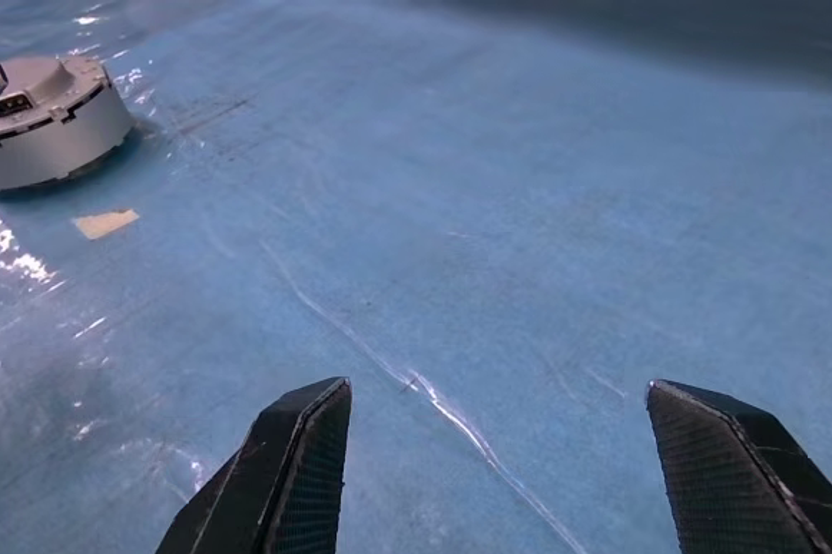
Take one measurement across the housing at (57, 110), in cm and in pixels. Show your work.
Actual size ≈ 6.9 cm
Edges: (57, 58), (59, 179)
Apparent size = √((59 - 57)² + (179 - 58)²) = 121 px
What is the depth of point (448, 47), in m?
0.361
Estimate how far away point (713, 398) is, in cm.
8.9
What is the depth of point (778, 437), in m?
0.076
